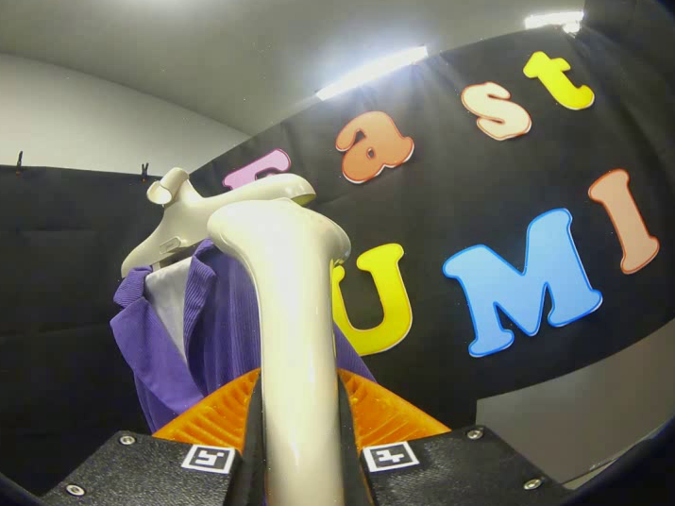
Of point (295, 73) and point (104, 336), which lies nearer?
point (104, 336)

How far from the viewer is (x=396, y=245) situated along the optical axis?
810 mm

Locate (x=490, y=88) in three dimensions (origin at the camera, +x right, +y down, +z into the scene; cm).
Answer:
(48.0, -54.6, 71.8)

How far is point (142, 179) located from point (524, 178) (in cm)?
142.2

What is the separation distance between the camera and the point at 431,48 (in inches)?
85.94

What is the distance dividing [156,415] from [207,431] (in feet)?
1.353

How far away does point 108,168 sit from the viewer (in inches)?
53.58

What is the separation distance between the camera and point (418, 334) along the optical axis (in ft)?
2.458

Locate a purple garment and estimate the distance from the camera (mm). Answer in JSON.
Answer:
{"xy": [212, 328], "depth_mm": 308}

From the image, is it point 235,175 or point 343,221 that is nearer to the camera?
point 343,221

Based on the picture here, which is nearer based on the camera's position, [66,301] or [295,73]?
[66,301]

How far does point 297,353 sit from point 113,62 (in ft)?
8.124

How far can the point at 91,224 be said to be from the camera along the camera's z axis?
2.724ft

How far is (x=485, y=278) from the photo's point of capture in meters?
0.694

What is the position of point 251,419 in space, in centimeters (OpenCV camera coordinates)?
(-2.7, 6.7, 8.9)

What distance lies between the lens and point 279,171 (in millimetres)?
994

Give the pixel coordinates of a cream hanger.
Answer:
(175, 214)

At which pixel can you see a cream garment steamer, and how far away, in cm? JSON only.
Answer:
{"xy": [293, 337], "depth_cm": 11.7}

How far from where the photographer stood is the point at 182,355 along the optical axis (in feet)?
1.140

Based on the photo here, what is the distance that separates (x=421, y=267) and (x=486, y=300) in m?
0.195
